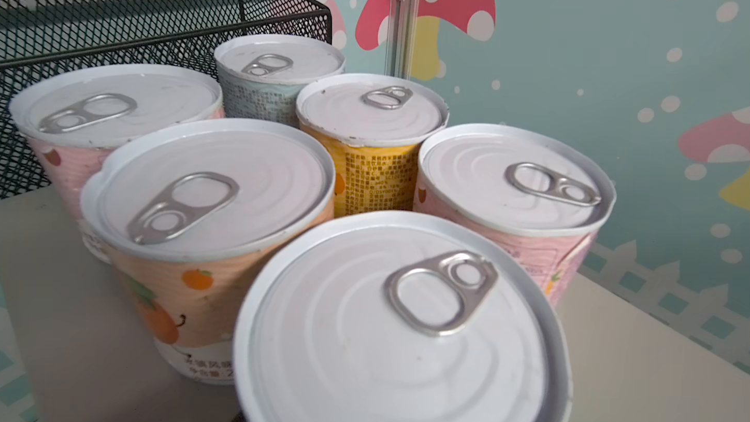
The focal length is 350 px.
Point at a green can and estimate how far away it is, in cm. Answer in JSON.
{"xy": [399, 390], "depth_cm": 7.0}
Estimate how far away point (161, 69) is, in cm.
17.2
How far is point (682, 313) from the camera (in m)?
0.54
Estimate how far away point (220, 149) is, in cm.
13.0
